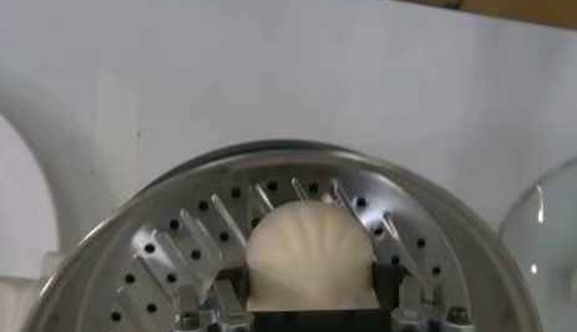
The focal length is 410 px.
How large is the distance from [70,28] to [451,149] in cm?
40.1

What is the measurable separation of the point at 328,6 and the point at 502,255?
0.296 metres

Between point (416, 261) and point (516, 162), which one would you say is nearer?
point (416, 261)

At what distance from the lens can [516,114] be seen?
449 millimetres

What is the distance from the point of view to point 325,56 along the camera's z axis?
0.421 metres

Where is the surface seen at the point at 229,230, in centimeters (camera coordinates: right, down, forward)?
(-3.9, 4.3, 27.6)

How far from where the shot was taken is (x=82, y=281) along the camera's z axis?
0.821 ft

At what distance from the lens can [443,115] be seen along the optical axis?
44.0 centimetres

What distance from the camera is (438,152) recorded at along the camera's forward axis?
444 mm

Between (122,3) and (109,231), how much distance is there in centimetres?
26.7

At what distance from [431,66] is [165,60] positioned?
0.893 ft

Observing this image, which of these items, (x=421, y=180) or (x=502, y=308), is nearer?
(x=421, y=180)

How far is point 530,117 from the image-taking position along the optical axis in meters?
0.451

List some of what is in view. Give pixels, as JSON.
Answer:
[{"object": "baozi", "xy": [312, 255]}]

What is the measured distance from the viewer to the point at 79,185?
0.409 meters

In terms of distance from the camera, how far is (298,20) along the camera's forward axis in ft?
1.361

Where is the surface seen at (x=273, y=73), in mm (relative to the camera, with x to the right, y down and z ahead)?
(-15, -93, 418)

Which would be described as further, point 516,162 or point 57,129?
point 516,162
